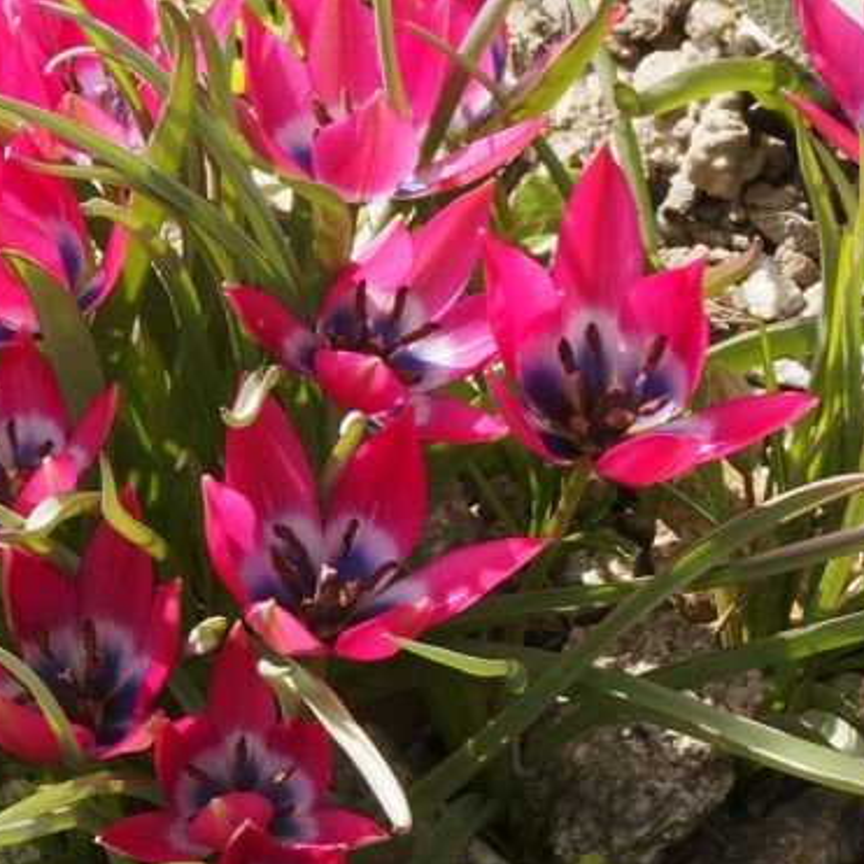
[request] Measure how much further back point <758, 231> is relative to the dark purple flower center @ <597, 394>. I need it in centimetres. Just the number.
[reply] 17.0
[request] What depth does the camera see the clump of tulips at in centimetres? Just the number.
[reply] 56.0
[request] Find the distance between point <706, 490> and the camera. I need it in centimetres. Just the number.
[reply] 63.7
